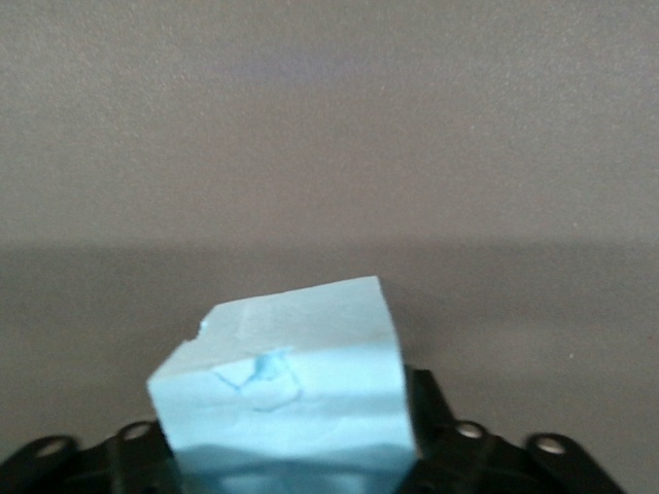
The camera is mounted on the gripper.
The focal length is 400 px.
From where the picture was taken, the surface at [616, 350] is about 6.2 in away.
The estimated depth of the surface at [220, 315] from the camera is 5.6 in.
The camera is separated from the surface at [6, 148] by 5.5 in.
